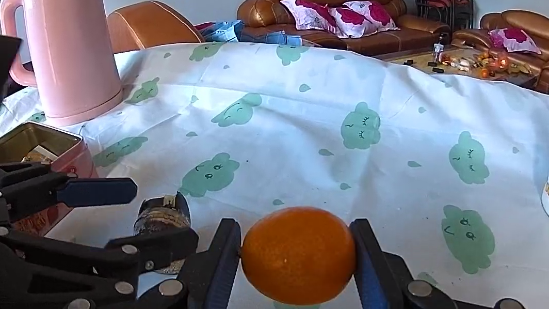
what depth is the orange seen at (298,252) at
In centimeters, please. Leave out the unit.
9
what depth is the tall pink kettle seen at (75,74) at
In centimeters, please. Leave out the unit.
36
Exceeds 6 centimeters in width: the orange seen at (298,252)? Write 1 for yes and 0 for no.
0
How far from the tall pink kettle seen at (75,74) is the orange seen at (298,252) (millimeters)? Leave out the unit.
420
